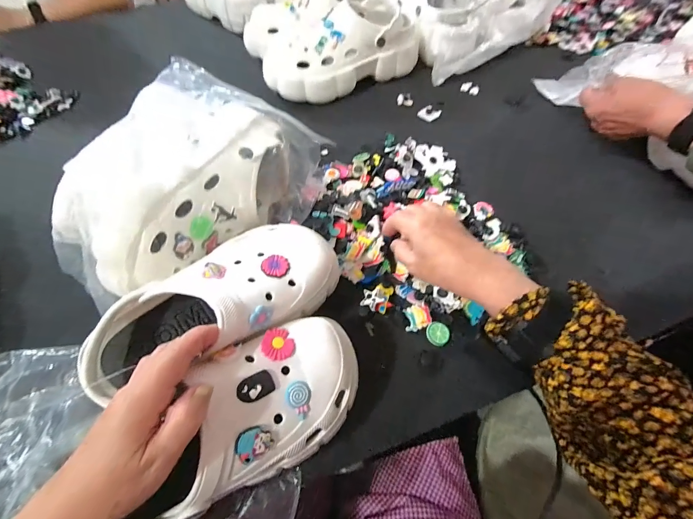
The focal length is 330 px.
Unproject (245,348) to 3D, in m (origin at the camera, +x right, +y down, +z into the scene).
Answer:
(-0.087, 0.077, 0.282)

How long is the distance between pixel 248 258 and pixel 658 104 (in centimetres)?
49.7

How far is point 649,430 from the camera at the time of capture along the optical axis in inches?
9.48

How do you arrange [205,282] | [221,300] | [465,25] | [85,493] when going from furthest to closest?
1. [465,25]
2. [205,282]
3. [221,300]
4. [85,493]

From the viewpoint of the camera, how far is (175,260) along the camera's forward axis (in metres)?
0.341

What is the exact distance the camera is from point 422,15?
0.589m

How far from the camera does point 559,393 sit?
26.9 cm

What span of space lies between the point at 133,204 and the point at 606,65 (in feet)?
2.150

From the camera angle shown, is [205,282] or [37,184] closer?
[205,282]

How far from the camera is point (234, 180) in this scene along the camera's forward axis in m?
0.369

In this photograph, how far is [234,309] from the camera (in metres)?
0.269

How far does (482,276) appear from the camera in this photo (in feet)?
0.980

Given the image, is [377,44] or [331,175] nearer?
[331,175]

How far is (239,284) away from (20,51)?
75.8 cm

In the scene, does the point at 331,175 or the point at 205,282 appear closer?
the point at 205,282

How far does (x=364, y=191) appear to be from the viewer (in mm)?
455

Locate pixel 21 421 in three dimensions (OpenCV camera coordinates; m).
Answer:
(-0.323, 0.161, 0.326)

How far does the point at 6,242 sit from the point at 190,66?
0.350 metres

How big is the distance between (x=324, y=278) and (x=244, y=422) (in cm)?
14.5

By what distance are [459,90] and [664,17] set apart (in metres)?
0.545

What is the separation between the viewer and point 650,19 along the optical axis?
2.339 feet

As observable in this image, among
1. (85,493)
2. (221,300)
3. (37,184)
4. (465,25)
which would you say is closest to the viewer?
(85,493)

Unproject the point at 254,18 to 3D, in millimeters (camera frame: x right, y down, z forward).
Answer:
(-166, -435, 591)
